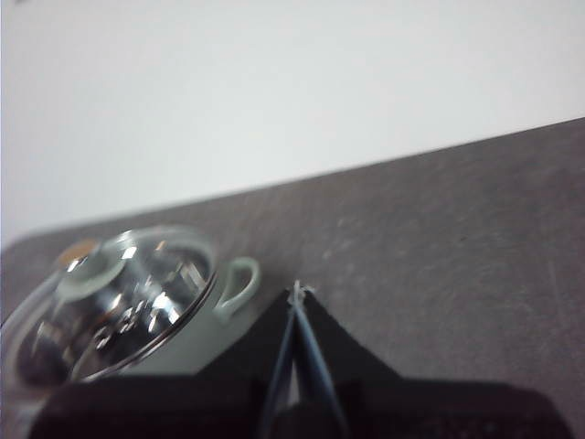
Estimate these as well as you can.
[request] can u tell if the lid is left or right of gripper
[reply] Left.
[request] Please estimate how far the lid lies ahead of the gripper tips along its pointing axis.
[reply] 0.303 m.
